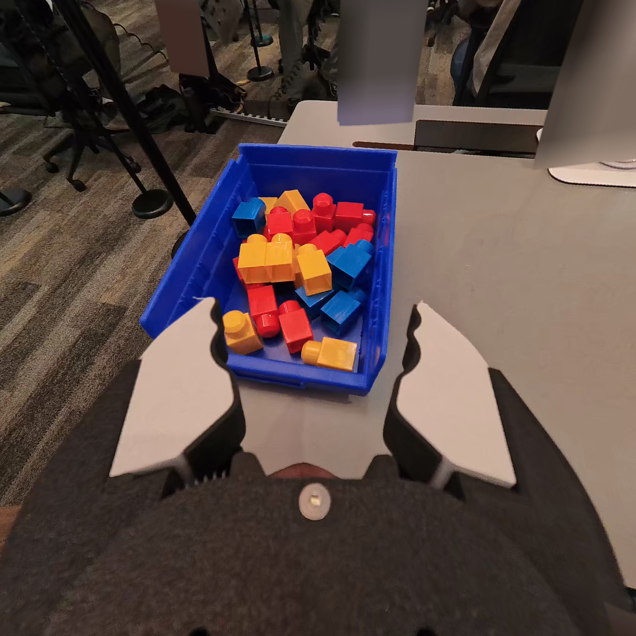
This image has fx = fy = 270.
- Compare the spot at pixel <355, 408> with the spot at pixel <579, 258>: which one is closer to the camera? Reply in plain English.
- The spot at pixel <355, 408> is closer to the camera.
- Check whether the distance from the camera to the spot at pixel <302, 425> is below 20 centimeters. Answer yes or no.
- no
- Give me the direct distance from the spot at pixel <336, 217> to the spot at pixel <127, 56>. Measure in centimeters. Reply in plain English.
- Approximately 426.1 centimeters.
